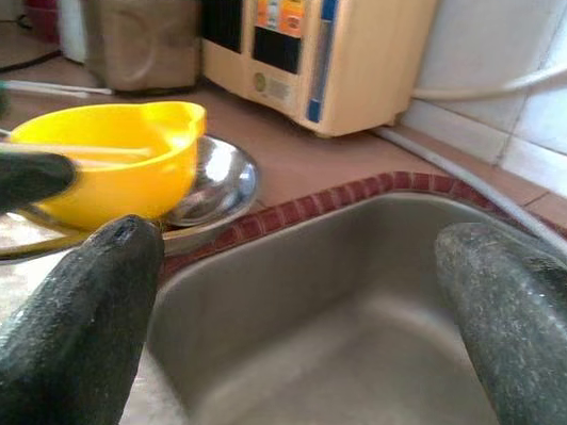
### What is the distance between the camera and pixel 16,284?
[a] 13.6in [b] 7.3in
b

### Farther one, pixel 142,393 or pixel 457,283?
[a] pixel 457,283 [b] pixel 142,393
b

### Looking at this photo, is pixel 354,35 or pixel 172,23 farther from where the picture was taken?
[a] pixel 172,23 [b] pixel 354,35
a

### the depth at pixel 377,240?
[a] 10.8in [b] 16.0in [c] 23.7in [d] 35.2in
b

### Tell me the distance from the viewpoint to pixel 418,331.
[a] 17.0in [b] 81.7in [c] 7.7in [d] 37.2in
a

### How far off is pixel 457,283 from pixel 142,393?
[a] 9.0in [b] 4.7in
b

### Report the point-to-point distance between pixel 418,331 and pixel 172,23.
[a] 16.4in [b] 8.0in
a

